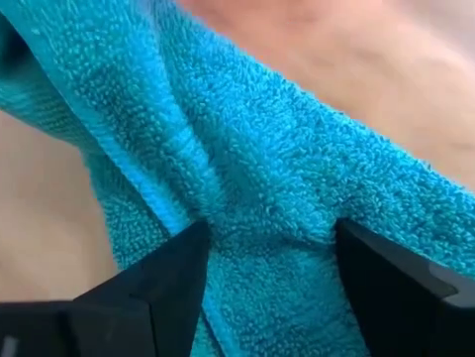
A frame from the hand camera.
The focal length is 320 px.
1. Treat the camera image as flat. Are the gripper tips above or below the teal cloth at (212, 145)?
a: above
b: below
b
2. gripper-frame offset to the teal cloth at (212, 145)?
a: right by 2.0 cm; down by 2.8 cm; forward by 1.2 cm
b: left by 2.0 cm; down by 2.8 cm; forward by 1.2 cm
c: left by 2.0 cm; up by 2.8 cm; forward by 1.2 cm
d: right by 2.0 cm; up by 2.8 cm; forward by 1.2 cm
c
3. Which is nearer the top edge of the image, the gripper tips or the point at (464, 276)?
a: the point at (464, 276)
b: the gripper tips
b
